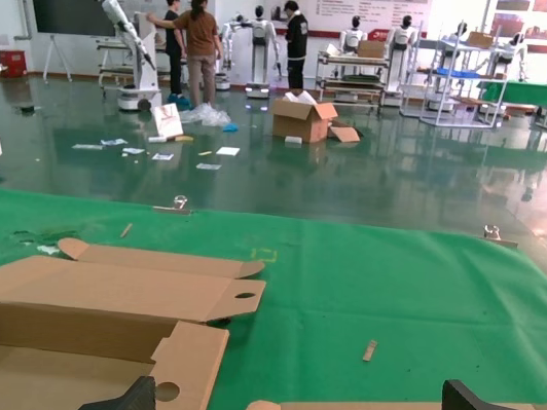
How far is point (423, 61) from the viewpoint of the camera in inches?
181.69

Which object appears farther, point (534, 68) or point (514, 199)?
point (534, 68)

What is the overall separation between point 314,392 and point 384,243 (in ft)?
1.265

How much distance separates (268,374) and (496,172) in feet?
10.759

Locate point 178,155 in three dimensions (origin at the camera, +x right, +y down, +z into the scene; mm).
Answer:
(-696, -361, 2966)

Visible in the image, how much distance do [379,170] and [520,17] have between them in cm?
307.2

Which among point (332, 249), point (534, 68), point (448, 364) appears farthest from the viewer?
point (534, 68)

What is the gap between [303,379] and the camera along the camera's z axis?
0.400 m

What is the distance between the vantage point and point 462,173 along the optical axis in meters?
3.062

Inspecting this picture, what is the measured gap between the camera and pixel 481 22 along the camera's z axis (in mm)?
4589

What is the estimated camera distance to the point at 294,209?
7.711 ft

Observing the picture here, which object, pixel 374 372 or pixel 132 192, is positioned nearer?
pixel 374 372

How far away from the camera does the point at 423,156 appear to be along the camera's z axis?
324.3 cm

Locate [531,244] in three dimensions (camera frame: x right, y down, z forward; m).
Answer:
(1.332, 0.202, 2.055)

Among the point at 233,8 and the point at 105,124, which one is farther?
the point at 233,8

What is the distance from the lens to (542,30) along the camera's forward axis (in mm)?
4461

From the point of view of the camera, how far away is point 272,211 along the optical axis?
229.2 cm

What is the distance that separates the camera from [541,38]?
446.8 centimetres

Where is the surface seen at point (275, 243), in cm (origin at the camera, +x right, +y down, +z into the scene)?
(0.3, 6.3, 66.5)

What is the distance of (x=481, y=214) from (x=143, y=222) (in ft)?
7.371

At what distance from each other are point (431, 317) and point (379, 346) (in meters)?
0.115

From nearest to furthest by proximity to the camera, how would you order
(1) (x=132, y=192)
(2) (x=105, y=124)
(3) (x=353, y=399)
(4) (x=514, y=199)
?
(3) (x=353, y=399) → (1) (x=132, y=192) → (4) (x=514, y=199) → (2) (x=105, y=124)

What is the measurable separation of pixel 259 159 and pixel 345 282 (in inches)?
99.15
